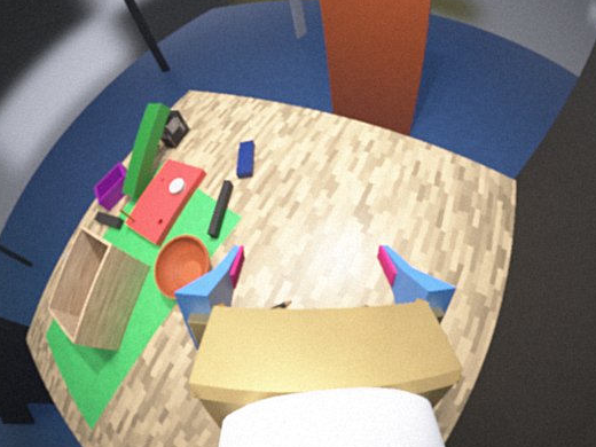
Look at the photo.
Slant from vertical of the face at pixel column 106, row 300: 0 deg
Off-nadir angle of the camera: 28 deg
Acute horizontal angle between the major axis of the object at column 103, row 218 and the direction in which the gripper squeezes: 14 deg
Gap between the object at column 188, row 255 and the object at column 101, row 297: 5 cm
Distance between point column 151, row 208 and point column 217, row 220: 18 cm
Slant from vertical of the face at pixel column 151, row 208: 90 deg
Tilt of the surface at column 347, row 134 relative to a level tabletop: 0 deg
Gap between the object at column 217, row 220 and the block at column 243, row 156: 2 cm
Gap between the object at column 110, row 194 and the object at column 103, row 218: 1 cm
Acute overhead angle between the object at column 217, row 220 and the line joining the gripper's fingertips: 82 deg
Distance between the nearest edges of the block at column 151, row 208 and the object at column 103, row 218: 3 cm
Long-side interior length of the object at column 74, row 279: 18 cm
